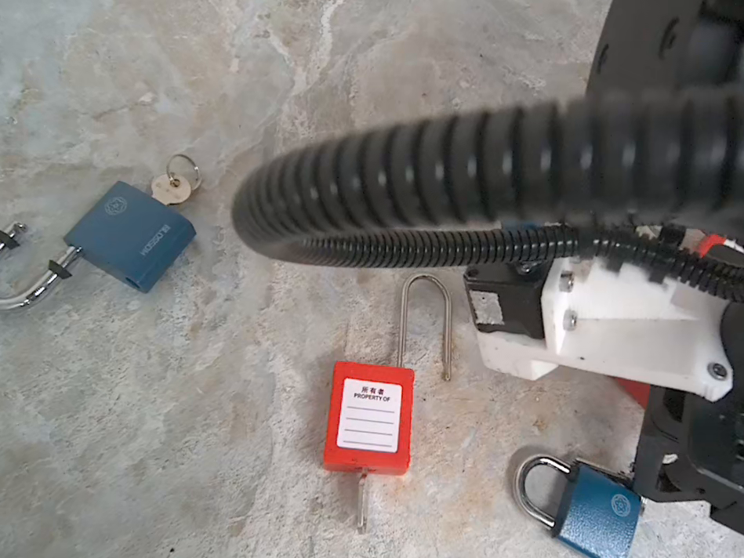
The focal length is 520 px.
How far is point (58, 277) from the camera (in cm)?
25.2
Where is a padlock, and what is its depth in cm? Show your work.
Position in the image: (595, 520)
Edge pixels: (557, 539), (598, 470)
Size in pixels = sqrt((598 - 557)^2 + (539 - 470)^2) = 80 px
Physical size: about 3.8 cm
Distance from the camera = focal length * physical size / size in pixels = 520 * 3.8 / 80 = 24.7 cm
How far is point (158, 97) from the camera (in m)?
0.30
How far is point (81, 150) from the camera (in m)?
0.28
